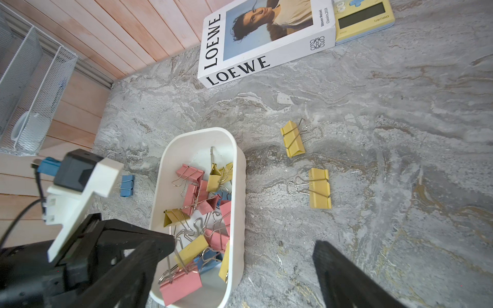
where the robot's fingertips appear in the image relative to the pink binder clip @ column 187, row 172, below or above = below
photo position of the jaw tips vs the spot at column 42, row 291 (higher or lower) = higher
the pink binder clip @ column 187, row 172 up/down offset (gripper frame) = down 98 mm
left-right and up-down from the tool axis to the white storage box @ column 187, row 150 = left 103 mm, down 67 mm
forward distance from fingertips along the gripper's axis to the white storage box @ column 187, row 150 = 255 mm
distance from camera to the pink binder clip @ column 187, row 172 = 341 mm
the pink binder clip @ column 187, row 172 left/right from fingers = left 99 mm
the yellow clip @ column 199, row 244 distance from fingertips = 214 mm
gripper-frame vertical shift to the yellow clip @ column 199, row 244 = down 163 mm
